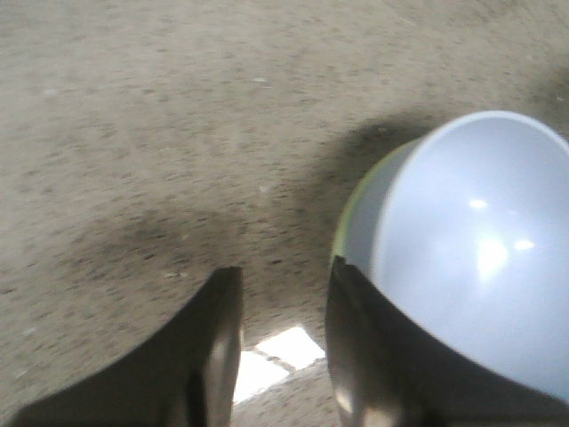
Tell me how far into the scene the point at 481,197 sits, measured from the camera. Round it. 23 cm
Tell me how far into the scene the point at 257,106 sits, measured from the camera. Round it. 24 cm
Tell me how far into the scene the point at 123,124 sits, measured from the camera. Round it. 23 cm
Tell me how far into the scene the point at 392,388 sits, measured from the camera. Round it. 7 cm
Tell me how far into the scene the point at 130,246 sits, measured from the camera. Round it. 22 cm
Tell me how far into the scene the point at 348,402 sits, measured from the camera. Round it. 9 cm
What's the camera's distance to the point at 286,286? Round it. 23 cm
